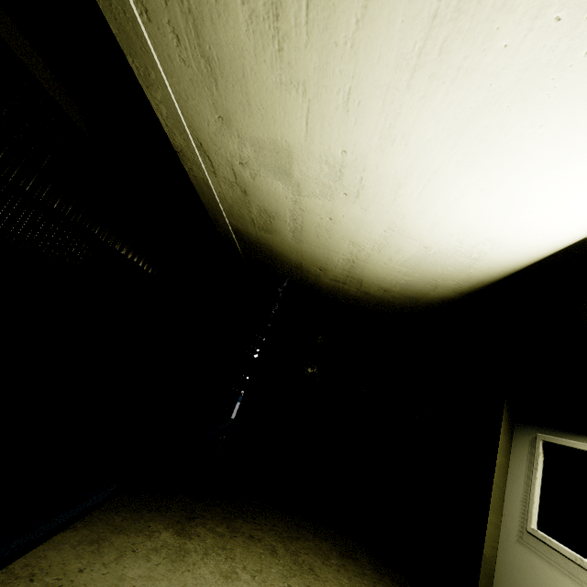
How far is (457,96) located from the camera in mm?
1619

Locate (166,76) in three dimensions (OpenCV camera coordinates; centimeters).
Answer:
(-94, -161, 218)

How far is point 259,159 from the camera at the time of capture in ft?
8.79

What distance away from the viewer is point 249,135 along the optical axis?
2.44m

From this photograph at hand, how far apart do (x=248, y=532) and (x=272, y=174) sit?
3977 mm

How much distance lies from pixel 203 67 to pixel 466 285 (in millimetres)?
3393

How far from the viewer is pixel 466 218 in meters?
2.47

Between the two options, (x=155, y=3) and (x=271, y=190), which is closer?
(x=155, y=3)

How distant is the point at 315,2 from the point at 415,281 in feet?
10.2

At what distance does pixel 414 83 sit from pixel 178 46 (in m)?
1.52

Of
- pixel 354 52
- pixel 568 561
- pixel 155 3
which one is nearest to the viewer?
pixel 354 52

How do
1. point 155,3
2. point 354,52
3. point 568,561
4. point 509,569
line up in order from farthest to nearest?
point 509,569
point 568,561
point 155,3
point 354,52

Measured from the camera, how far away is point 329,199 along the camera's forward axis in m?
2.87

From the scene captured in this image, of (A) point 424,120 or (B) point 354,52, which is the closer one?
(B) point 354,52

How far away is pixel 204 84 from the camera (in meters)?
2.13

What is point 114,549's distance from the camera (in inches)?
95.9

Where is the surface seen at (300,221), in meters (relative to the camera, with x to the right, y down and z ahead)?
(0.08, -0.85, 3.46)

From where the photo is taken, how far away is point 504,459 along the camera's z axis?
286cm

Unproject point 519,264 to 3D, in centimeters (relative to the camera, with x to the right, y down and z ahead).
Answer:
(215, -27, 279)

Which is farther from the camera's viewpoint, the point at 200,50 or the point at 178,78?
the point at 178,78

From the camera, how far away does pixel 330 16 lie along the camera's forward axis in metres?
1.48

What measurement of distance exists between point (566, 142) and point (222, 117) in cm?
229

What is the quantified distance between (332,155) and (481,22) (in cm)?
116
